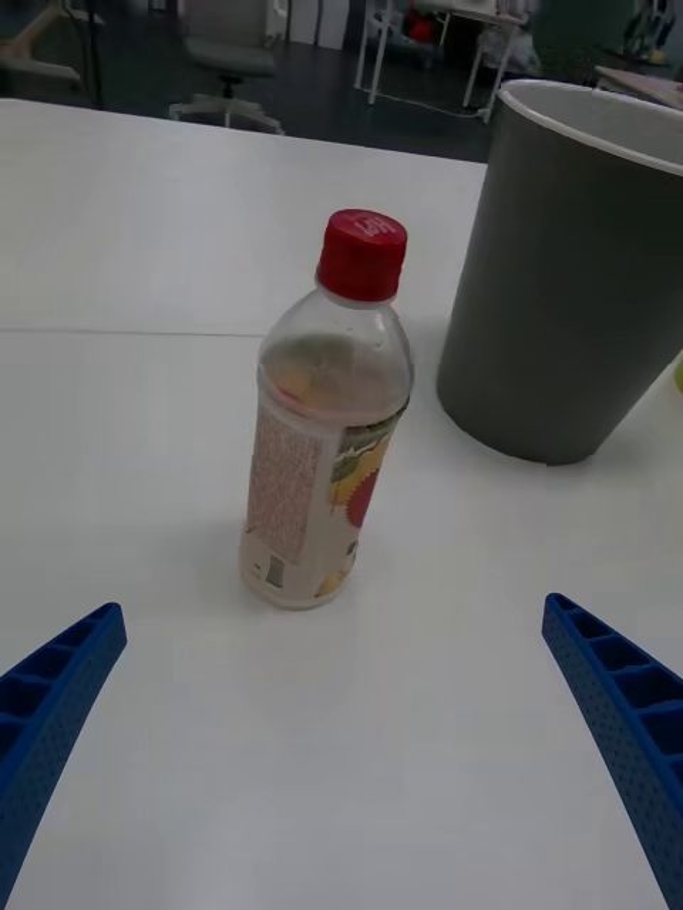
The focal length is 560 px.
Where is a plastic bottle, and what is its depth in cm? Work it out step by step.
Location: (333, 384)
Edge pixels: (259, 403), (399, 416)
Size in pixels = sqrt((399 - 259)**2 + (416 - 403)**2) = 141 px
Actual size ~ 6.0 cm
Distance = focal length * actual size / size in pixels = 560 * 6.0 / 141 = 23.8 cm
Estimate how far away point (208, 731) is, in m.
0.270
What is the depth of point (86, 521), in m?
0.340
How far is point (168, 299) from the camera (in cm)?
52.5
